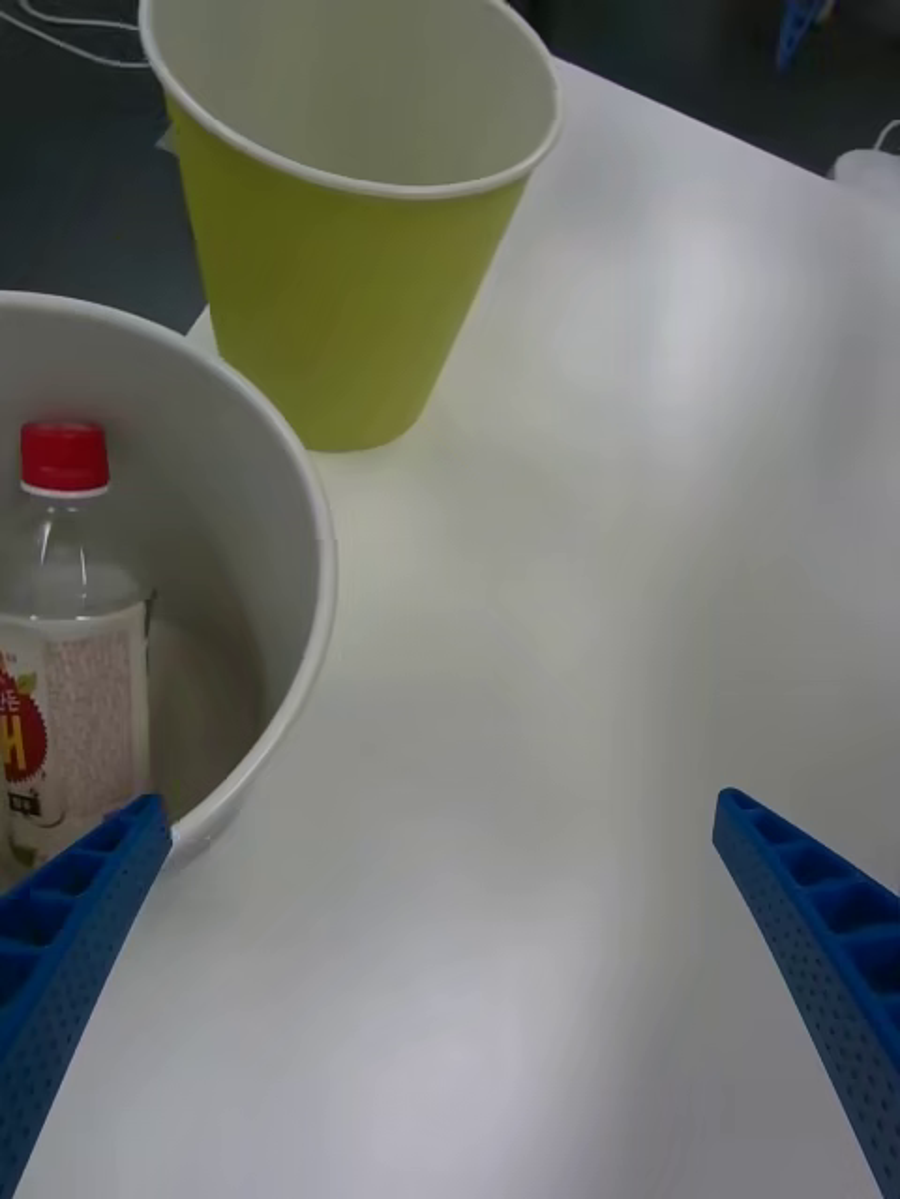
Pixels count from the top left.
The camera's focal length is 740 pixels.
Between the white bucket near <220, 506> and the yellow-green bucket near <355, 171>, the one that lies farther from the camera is the yellow-green bucket.
